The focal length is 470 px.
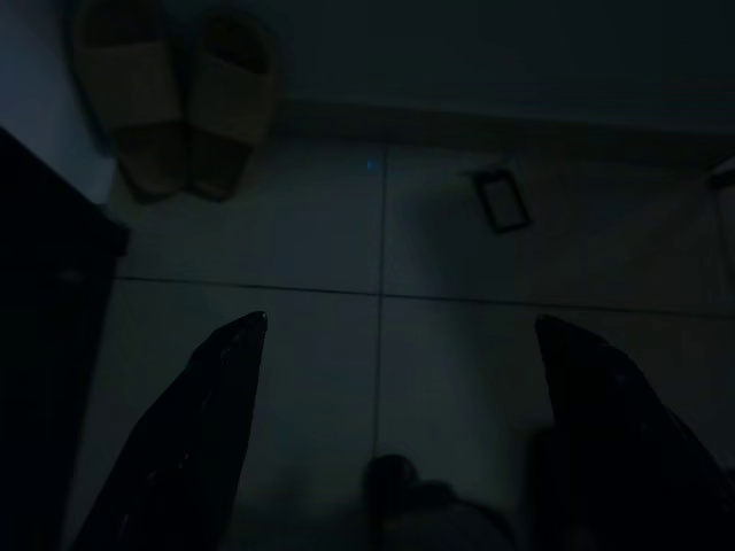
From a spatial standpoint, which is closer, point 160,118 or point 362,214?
point 160,118

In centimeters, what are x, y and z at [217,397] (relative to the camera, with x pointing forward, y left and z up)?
(7.6, 2.5, -2.0)

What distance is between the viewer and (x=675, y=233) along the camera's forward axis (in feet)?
2.67

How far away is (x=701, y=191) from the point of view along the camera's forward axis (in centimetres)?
84.1

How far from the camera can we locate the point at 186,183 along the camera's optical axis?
0.70m

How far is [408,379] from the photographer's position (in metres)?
0.67

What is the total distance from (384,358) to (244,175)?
0.36 m

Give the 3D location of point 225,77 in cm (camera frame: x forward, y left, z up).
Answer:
(56.0, 17.6, 23.7)

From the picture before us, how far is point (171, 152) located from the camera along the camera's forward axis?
2.142 ft

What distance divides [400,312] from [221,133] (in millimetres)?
348

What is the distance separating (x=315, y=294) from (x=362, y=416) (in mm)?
187

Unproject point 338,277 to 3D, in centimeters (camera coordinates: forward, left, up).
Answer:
(70.4, 5.1, -0.5)

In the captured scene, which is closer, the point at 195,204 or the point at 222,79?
the point at 222,79

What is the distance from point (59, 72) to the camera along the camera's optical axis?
527 millimetres

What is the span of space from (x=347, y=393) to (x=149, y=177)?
0.42m

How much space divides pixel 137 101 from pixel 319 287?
1.098ft

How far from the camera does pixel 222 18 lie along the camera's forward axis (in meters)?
0.54

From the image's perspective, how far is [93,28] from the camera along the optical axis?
51.9cm

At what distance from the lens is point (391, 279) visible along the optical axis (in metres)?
0.71

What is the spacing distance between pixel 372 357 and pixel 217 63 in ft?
1.42
